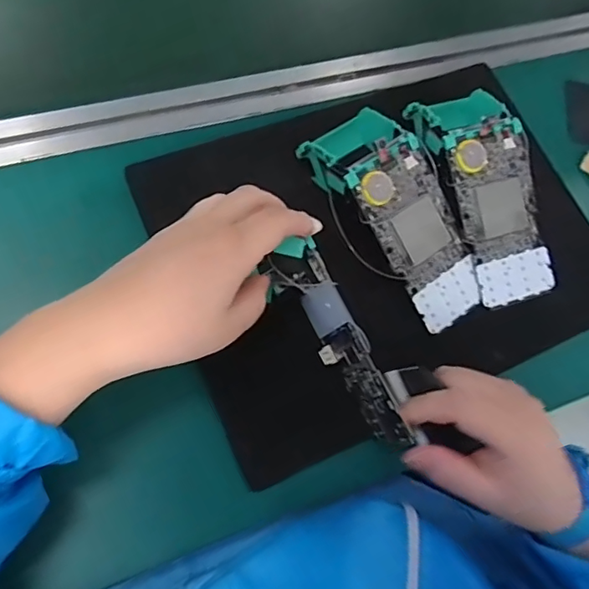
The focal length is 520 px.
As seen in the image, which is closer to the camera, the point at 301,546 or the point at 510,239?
the point at 301,546

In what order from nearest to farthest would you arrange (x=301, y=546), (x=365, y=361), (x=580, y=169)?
1. (x=301, y=546)
2. (x=365, y=361)
3. (x=580, y=169)

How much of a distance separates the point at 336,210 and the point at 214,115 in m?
0.14

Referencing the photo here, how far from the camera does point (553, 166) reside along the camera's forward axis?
476 mm

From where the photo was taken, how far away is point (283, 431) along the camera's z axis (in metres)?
0.41

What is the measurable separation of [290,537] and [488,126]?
31.9cm

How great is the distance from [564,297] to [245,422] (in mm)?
271

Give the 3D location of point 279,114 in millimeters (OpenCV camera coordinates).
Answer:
(-15, -153, 436)

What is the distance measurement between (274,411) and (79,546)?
0.16 meters

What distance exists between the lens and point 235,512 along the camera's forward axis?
34.9cm

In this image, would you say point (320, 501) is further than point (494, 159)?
No

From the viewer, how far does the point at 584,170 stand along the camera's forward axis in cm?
49.0

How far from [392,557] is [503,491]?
72 millimetres

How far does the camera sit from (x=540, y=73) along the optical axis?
1.579 ft

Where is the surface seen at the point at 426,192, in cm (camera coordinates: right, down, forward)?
(9.5, -7.7, 39.9)

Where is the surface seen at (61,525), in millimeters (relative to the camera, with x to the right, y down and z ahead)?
(-149, 146, 326)

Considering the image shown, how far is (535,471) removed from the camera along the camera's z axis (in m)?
0.32

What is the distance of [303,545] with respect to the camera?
276mm

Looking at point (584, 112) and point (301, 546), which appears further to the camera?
point (584, 112)

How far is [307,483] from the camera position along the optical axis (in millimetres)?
349

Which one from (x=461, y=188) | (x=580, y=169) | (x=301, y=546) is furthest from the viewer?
(x=580, y=169)

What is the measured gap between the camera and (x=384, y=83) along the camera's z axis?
0.48 meters

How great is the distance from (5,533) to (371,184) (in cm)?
30.9
